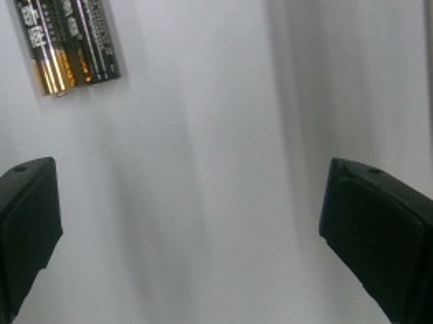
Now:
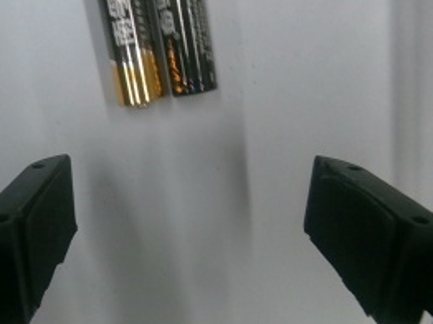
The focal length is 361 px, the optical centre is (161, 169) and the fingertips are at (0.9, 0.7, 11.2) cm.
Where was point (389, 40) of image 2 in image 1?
[267, 30]
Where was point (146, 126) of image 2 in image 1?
[70, 111]
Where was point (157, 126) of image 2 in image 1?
[80, 110]
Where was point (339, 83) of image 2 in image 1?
[229, 68]
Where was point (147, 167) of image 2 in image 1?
[77, 149]
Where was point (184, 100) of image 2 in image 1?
[96, 87]
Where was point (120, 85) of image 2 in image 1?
[41, 79]
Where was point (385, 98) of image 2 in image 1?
[270, 80]
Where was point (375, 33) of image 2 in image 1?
[255, 25]
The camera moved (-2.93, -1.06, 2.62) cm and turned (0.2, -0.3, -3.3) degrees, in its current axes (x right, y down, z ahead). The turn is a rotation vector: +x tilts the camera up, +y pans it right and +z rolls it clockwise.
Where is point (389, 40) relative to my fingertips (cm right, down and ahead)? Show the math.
Same point in image 1: (267, 30)
Lens distortion: small
Without the rotation = (267, 30) rotated by (-0.2, 0.3, 3.3) degrees = (277, 38)
Parallax in x = 277 - 389 = -112 px
Pixels from centre = 277 - 161 = 116 px
Depth = (focal length * move right - pixels from centre * move ahead) / parallax = (361 * (-2.93) - 116 * 2.62) / (-112) = (-1057.73 - 303.92) / (-112) = -1361.65 / (-112) = 12.2 cm
Right of the camera = (x - centre x) * depth / focal length = (389 - 161) * 12.2 / 361 = 7.7 cm
Down from the camera = (y - centre y) * depth / focal length = (40 - 169) * 12.2 / 361 = -4.4 cm
Offset = (right, down, depth) - fingertips = (7.7, -4.4, 12.2) - (0.9, 0.7, 11.2) = (6.8, -5.1, 1.0) cm
Between the fingers? no
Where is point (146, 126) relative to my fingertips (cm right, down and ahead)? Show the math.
Same point in image 1: (70, 111)
Lens distortion: small
Without the rotation = (70, 111) rotated by (-0.2, 0.3, 3.3) degrees = (76, 107)
Parallax in x = 76 - 146 = -70 px
Pixels from centre = 76 - 161 = -85 px
Depth = (focal length * move right - pixels from centre * move ahead) / parallax = (361 * (-2.93) - (-85) * 2.62) / (-70) = (-1057.73 - (-222.7)) / (-70) = -835.03 / (-70) = 11.9 cm
Right of the camera = (x - centre x) * depth / focal length = (146 - 161) * 11.9 / 361 = -0.5 cm
Down from the camera = (y - centre y) * depth / focal length = (126 - 169) * 11.9 / 361 = -1.4 cm
Offset = (right, down, depth) - fingertips = (-0.5, -1.4, 11.9) - (0.9, 0.7, 11.2) = (-1.4, -2.1, 0.7) cm
Between the fingers? maybe
